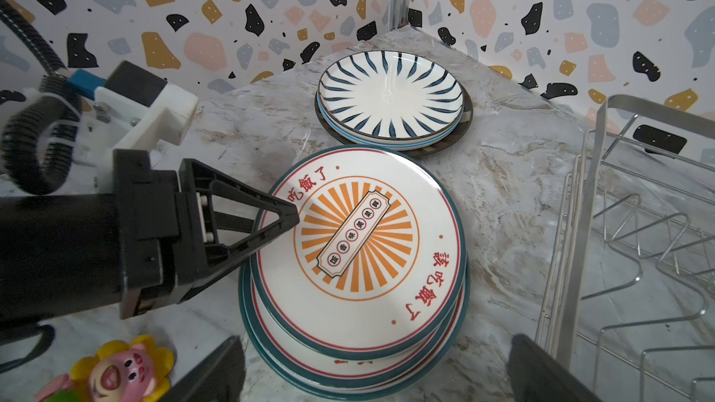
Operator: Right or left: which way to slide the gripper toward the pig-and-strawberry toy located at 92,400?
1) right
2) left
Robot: 2) left
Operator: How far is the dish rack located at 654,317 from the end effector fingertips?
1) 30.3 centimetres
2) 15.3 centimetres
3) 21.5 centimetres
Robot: 1) 30.3 centimetres
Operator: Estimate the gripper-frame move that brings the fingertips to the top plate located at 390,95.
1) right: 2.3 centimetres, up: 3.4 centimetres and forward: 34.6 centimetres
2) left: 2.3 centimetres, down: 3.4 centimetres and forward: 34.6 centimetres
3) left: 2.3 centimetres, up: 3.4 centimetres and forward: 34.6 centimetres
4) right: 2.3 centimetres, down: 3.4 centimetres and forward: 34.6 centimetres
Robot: 1) right: 2.3 centimetres, up: 3.4 centimetres and forward: 34.6 centimetres
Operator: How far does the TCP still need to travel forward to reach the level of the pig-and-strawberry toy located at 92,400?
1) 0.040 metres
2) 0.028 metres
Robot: 1) 0.040 metres
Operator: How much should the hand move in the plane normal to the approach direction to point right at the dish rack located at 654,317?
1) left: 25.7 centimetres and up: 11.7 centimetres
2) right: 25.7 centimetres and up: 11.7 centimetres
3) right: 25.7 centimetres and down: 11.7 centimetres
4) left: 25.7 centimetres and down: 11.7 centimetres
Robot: 3) right: 25.7 centimetres and down: 11.7 centimetres
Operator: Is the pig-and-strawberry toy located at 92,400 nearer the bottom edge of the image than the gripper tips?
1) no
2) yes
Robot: 2) yes
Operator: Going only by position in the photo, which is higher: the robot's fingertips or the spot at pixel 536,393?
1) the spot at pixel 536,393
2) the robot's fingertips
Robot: 2) the robot's fingertips
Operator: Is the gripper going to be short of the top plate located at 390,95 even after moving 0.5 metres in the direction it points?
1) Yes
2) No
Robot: 2) No
